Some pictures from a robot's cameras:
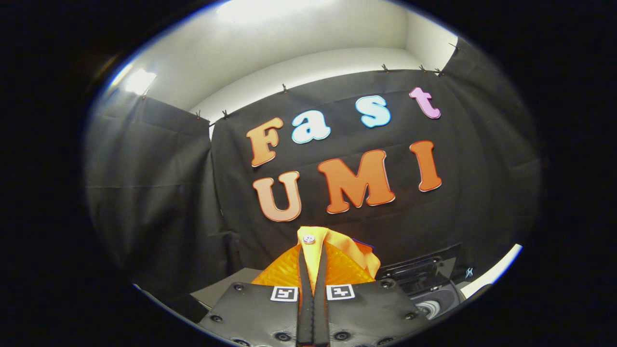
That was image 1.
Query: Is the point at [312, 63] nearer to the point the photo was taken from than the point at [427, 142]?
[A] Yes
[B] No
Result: [B] No
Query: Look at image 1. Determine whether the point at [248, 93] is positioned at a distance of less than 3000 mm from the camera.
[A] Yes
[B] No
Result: [A] Yes
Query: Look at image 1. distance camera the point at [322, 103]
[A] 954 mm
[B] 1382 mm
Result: [A] 954 mm
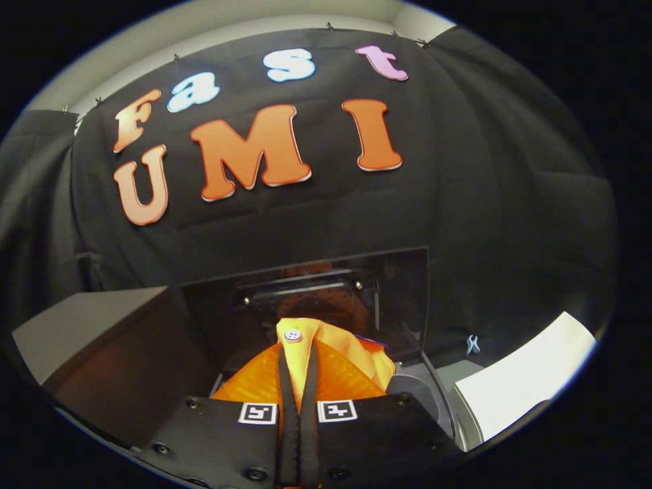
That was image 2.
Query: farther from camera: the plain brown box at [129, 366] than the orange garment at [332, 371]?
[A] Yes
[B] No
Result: [A] Yes
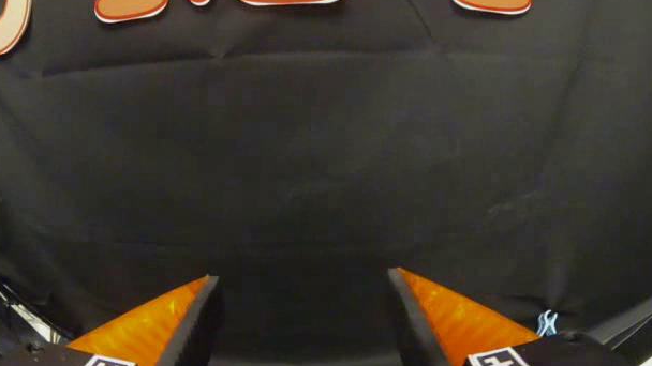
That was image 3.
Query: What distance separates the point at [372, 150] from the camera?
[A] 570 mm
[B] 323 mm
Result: [A] 570 mm
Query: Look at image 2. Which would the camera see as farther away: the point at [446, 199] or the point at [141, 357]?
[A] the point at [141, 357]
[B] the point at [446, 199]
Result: [B] the point at [446, 199]
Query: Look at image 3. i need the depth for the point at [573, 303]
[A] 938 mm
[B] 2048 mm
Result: [A] 938 mm
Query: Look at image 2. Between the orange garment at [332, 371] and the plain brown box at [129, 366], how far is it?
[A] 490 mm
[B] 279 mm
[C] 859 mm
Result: [B] 279 mm
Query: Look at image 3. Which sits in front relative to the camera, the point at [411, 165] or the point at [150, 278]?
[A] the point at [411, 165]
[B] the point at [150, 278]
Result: [A] the point at [411, 165]
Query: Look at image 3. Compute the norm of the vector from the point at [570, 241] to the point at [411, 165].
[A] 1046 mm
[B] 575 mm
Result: [B] 575 mm
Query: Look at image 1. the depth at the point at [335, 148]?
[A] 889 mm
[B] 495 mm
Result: [A] 889 mm
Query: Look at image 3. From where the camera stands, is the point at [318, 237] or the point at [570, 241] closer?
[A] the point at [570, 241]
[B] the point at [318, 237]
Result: [B] the point at [318, 237]
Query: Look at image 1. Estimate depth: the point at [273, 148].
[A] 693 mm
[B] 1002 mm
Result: [B] 1002 mm
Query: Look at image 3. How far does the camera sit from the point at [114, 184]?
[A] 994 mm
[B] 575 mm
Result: [B] 575 mm
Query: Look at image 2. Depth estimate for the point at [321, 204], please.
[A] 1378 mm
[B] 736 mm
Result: [B] 736 mm
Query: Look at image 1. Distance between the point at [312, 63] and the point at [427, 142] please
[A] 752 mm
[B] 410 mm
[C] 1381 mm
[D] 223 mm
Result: [C] 1381 mm
